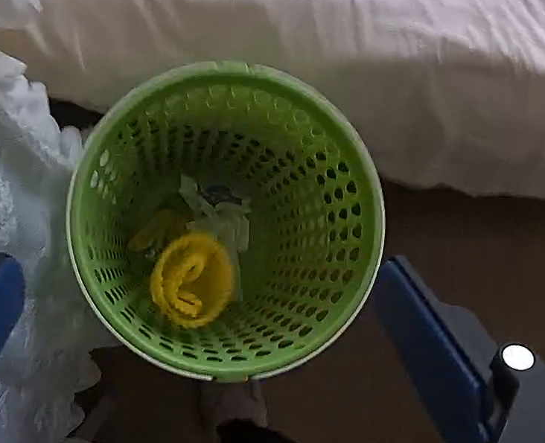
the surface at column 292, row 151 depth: 484 mm
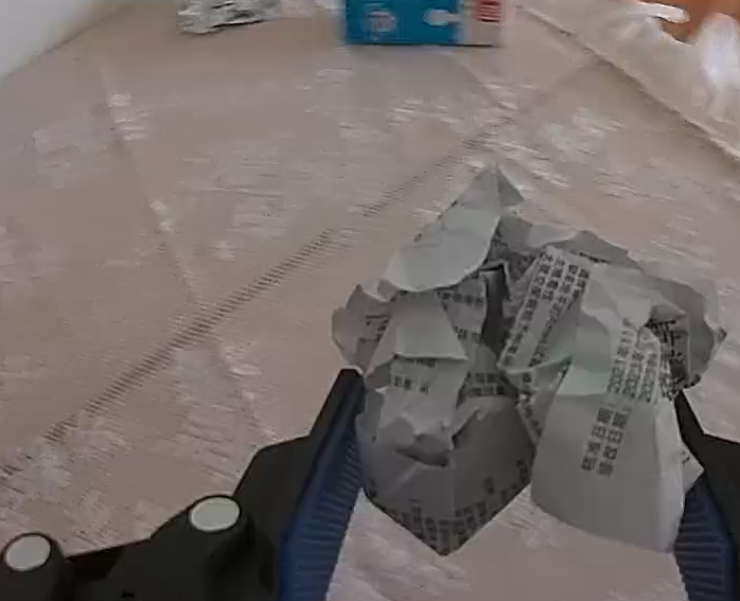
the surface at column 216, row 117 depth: 372 mm
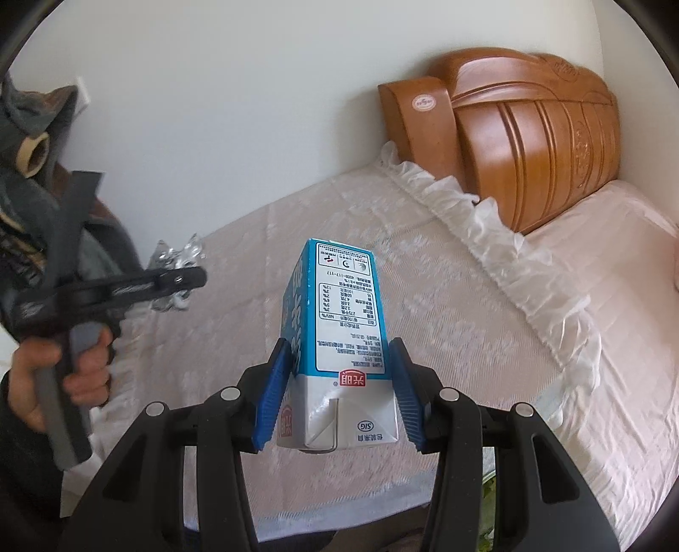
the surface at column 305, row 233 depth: 455 mm
